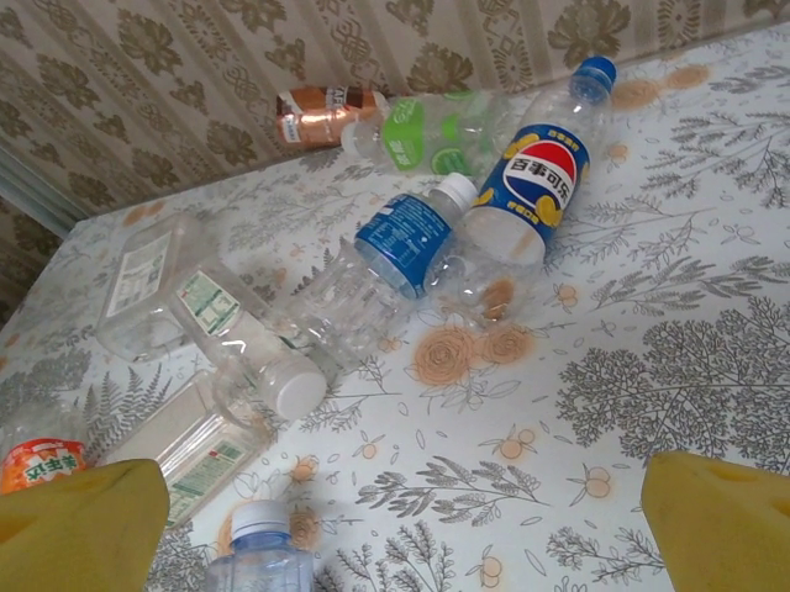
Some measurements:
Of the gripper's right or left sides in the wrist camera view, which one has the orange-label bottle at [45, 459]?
left

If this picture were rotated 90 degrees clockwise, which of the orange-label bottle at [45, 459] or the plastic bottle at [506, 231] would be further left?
the orange-label bottle

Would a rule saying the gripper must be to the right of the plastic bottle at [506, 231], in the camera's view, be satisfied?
no

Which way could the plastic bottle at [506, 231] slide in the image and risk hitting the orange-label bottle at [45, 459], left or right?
left

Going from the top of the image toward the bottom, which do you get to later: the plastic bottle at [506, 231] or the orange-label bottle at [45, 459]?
the orange-label bottle

